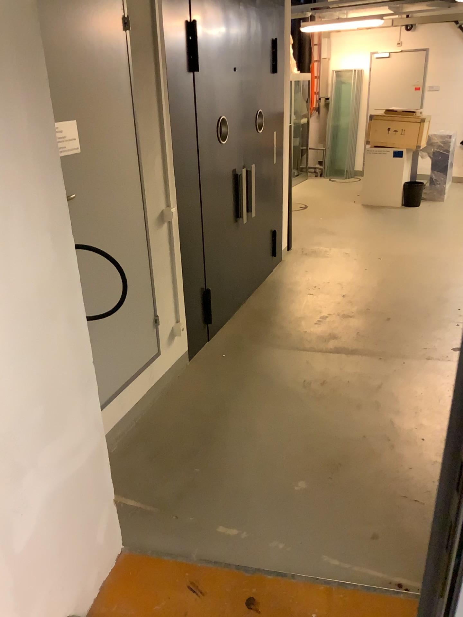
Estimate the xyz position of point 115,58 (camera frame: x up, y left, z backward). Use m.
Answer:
(1.18, 0.55, -2.48)

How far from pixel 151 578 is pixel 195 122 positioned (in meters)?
2.70

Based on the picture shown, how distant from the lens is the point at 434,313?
173 inches

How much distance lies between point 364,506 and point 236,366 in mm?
1488

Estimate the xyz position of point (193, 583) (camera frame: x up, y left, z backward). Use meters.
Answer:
(-1.02, 0.14, -1.86)

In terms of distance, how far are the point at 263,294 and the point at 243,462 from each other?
7.72 ft

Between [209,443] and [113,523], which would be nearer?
[113,523]

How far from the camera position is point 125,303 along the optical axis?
9.07 ft

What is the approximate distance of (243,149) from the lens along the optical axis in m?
4.43

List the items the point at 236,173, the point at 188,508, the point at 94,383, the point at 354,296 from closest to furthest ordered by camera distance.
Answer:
the point at 94,383, the point at 188,508, the point at 236,173, the point at 354,296

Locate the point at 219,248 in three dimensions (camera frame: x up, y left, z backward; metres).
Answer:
(0.42, 0.09, -4.06)

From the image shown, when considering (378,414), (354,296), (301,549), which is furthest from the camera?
(354,296)

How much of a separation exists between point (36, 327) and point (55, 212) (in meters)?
0.34

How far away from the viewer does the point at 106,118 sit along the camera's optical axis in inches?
96.5

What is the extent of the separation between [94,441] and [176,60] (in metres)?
2.31

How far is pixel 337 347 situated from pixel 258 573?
7.08 ft

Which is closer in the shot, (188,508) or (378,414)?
(188,508)

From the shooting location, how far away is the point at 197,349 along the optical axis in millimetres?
3883

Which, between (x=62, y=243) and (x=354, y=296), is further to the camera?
(x=354, y=296)

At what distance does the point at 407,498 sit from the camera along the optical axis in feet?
8.04

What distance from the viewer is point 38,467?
144 cm

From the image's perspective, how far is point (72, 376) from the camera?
160 centimetres

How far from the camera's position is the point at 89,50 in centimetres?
226
